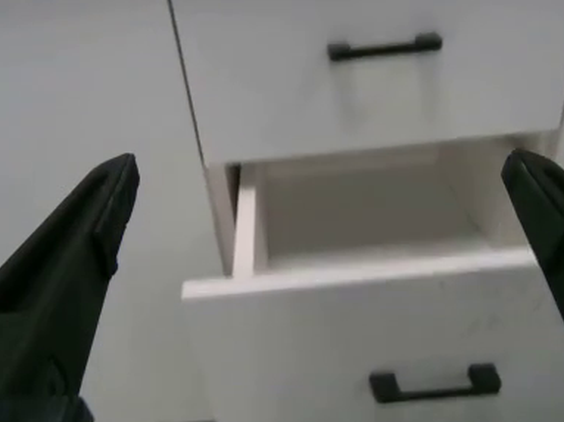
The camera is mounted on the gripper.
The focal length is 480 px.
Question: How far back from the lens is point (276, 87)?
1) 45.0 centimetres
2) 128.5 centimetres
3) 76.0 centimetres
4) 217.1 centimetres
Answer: 1

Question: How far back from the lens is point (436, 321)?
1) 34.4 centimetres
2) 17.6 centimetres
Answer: 1

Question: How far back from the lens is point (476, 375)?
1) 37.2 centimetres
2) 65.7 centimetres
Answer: 1

